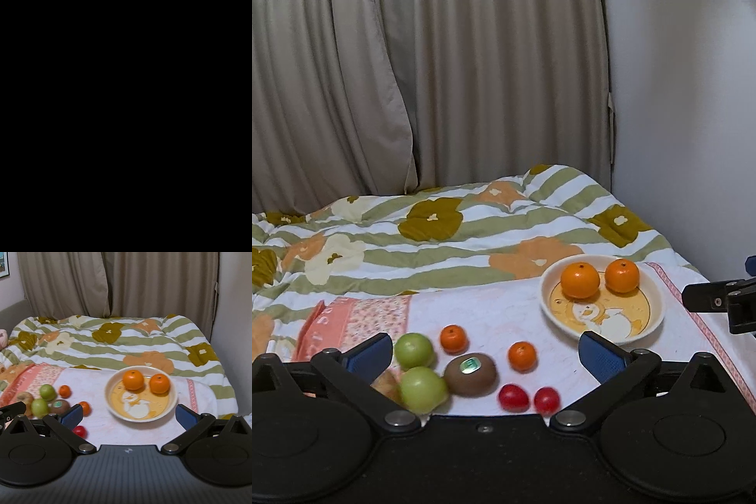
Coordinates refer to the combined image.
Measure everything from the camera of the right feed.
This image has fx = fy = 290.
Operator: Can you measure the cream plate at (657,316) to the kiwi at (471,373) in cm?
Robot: 27.1 cm
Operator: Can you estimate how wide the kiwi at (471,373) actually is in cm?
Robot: 6.4 cm
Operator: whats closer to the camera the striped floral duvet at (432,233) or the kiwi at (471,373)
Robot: The kiwi
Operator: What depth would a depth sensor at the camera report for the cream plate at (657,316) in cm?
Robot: 35.8 cm
